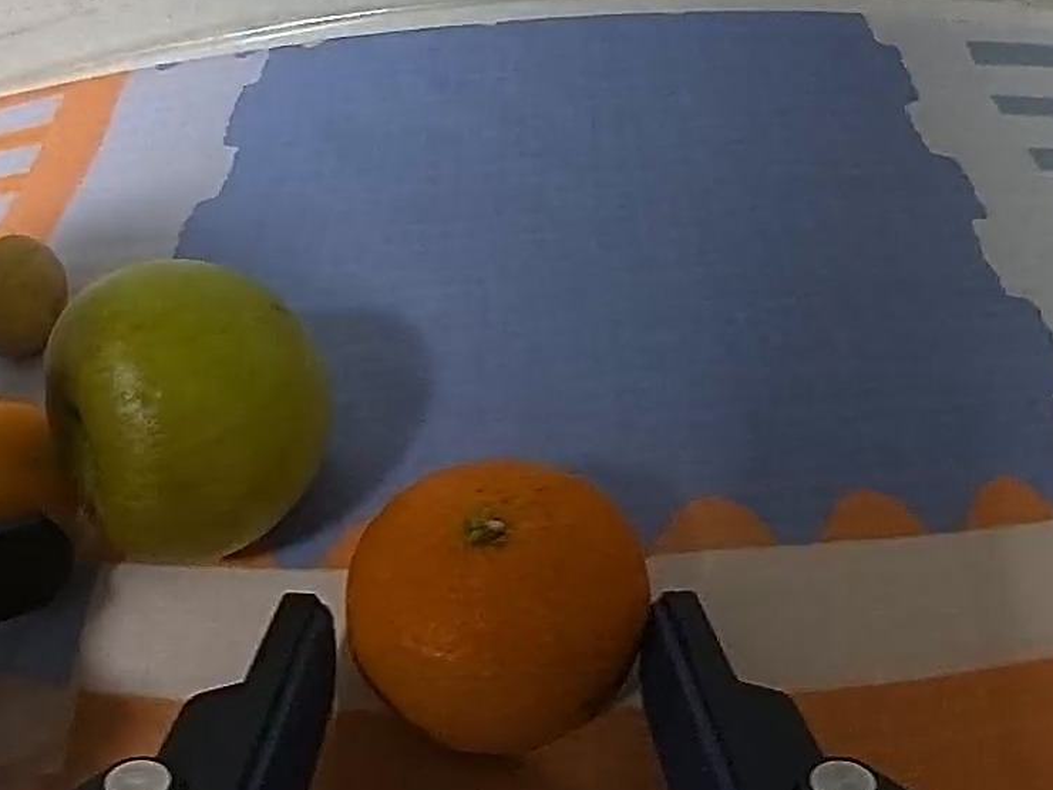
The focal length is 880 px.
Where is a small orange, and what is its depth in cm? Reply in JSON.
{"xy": [501, 578], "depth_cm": 10.3}
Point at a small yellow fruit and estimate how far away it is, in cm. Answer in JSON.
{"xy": [12, 282], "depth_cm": 17.5}
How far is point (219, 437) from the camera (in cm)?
12.1
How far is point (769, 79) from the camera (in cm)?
22.3
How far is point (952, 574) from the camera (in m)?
0.126
